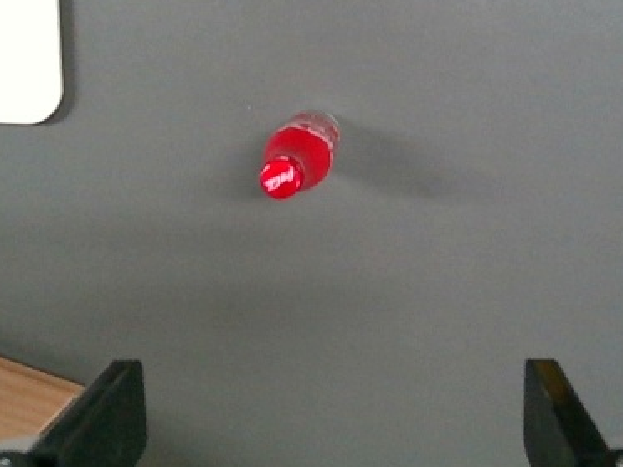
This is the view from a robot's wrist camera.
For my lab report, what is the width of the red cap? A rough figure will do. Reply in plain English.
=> 1 in
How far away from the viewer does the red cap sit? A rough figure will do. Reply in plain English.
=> Estimated at 17 in.
